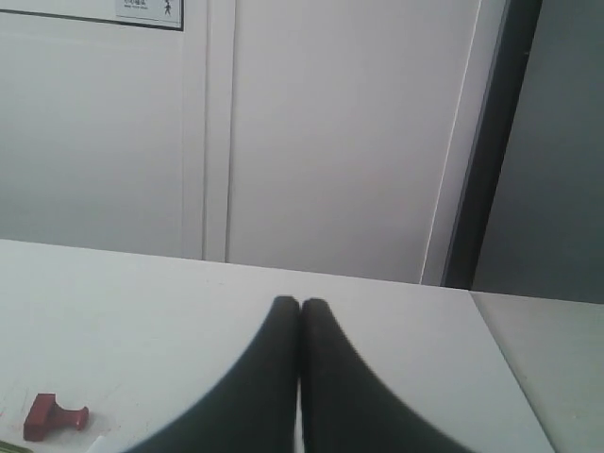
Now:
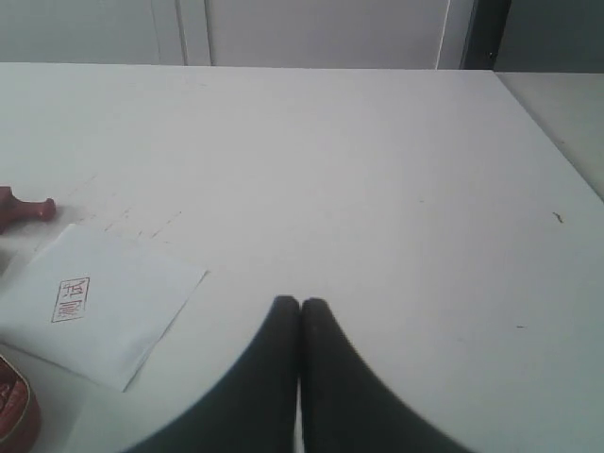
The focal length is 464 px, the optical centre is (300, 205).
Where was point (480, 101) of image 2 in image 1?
[455, 324]
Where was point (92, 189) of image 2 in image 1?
[120, 396]
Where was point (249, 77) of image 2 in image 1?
[260, 279]
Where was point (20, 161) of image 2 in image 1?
[60, 359]
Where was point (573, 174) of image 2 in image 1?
[530, 415]
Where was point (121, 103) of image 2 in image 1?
[150, 299]
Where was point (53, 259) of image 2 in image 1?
out of view
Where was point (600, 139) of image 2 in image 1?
[556, 376]
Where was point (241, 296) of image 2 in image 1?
out of view
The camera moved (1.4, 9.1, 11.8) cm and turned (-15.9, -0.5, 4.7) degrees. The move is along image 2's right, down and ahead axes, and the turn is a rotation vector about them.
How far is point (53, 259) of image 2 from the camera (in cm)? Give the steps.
In image 1: out of view, so can't triangulate
Depth by eye ≈ 37.1 cm
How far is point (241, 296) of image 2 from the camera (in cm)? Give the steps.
In image 1: out of view, so can't triangulate
Depth by eye ≈ 33.4 cm
